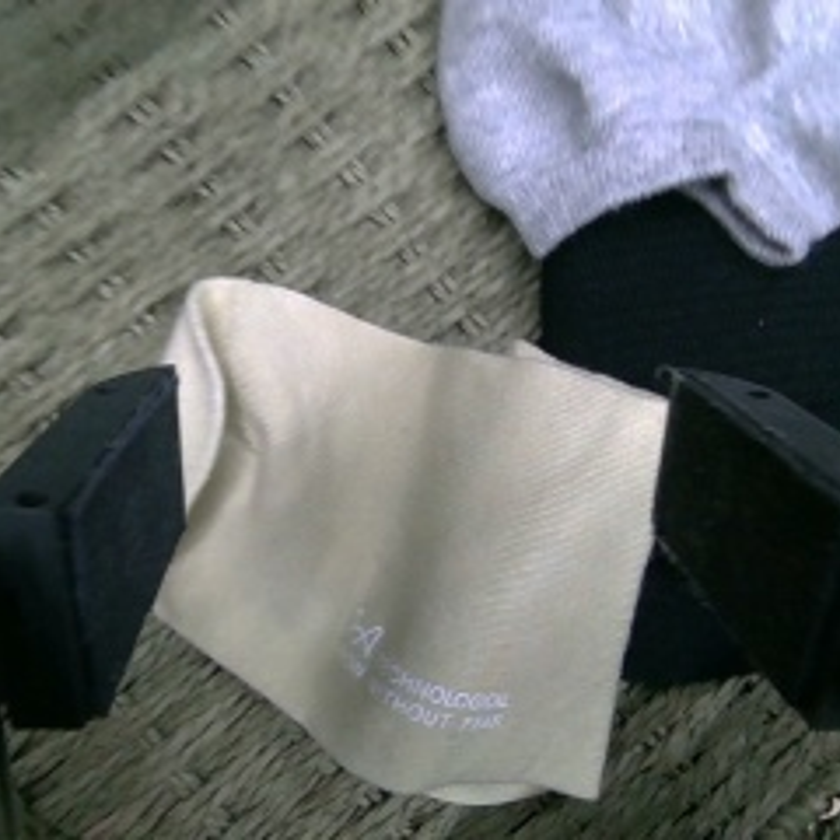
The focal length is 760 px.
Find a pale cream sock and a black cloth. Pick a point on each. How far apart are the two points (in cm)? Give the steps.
Pale cream sock: pixel (411, 565), depth ≈ 14.0 cm
Black cloth: pixel (820, 327), depth ≈ 15.1 cm
Gap across the image ≈ 9.4 cm
Depth gap = 15.1 − 14.0 = 1.1 cm
Distance = √(gap across the image² + depth gap²) = √(9.4² + 1.1²) = 9.5 cm
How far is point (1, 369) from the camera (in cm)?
15.5
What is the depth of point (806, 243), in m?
0.14
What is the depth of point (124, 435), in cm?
8.4
